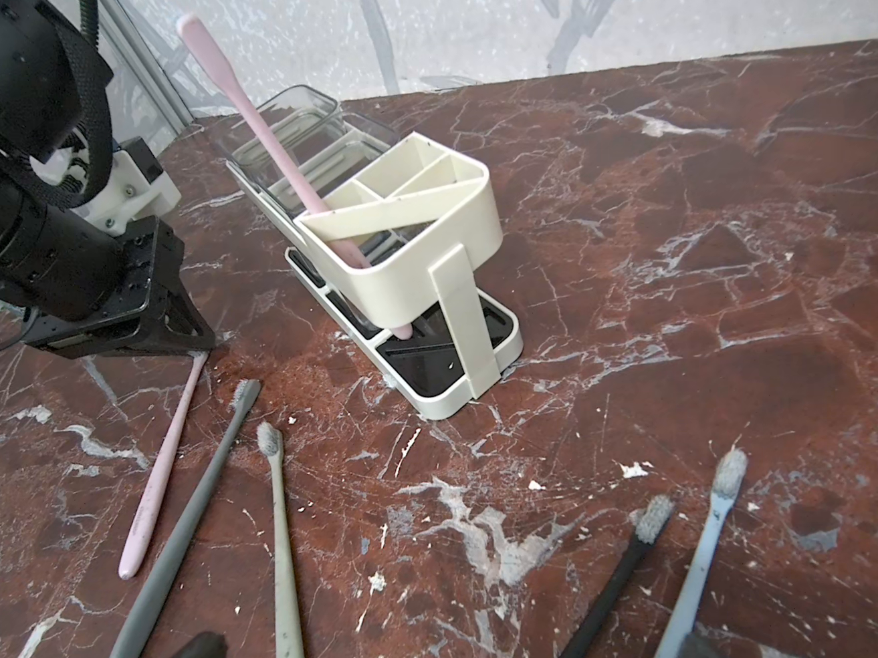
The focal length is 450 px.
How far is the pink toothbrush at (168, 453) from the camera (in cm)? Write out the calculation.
Actual size: about 16.5 cm
Edges: (124, 578), (204, 352)
Apparent size = sqrt((204 - 124)^2 + (578 - 352)^2) = 240 px
Distance = focal length * actual size / apparent size = 450 * 16.5 / 240 = 30.9 cm
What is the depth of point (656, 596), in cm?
19.9
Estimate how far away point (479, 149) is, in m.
0.432
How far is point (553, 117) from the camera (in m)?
0.427
